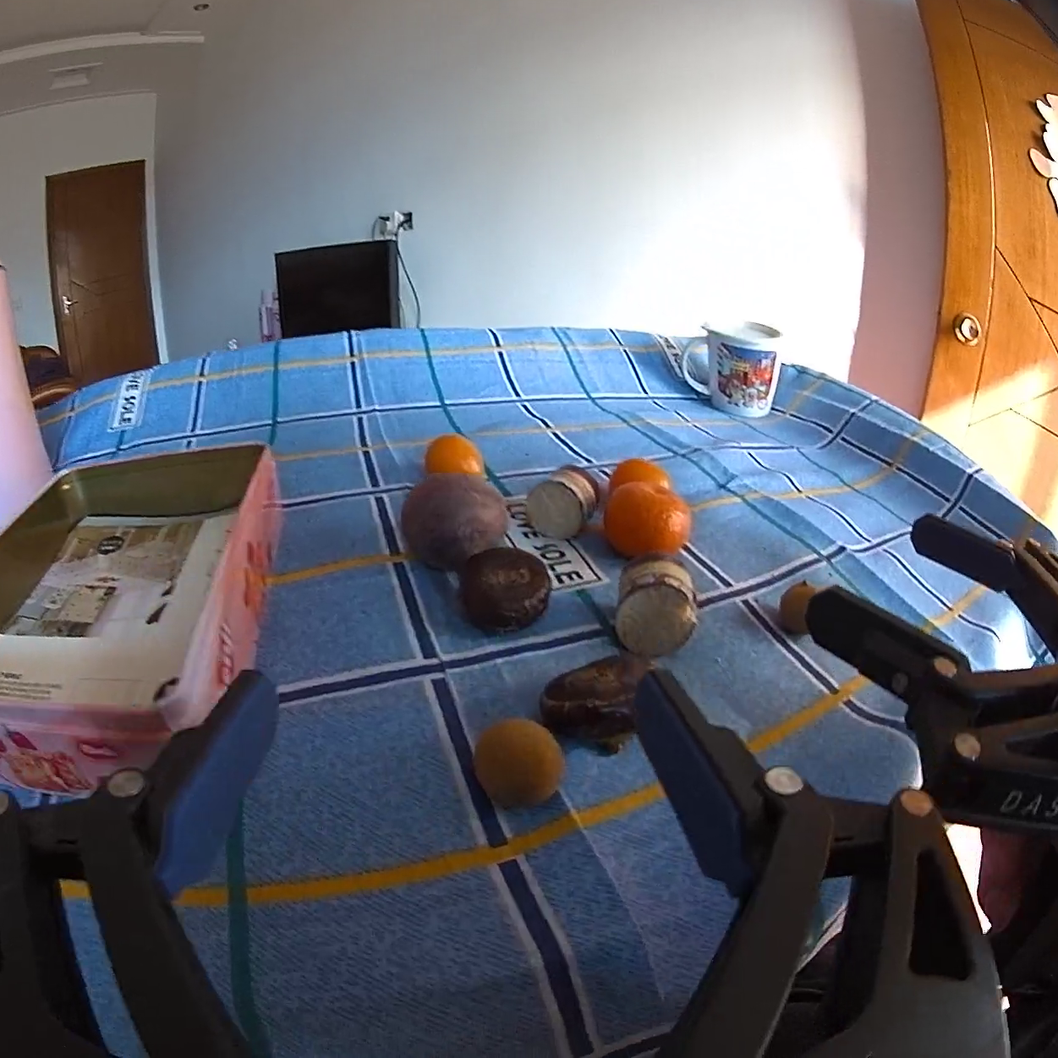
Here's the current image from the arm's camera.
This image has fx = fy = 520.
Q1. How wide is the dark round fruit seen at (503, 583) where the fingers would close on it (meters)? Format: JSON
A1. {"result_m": 0.037}

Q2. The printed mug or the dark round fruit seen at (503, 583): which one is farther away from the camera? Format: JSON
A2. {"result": "printed mug"}

